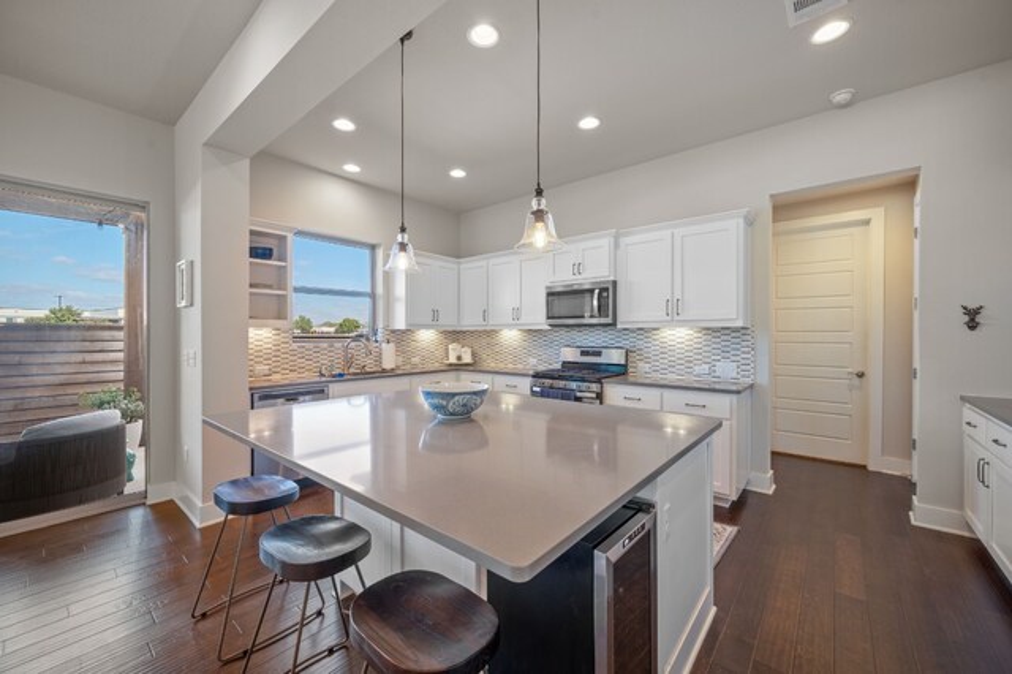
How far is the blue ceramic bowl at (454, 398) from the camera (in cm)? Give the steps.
Edges: (419, 390), (489, 390)
Real size ≈ 31.0 cm
Apparent size = 489 − 419 = 70 px
Focal length ≈ 420 px
Distance from the camera = focal length × real size / apparent size = 420 × 31.0 / 70 = 186.0 cm
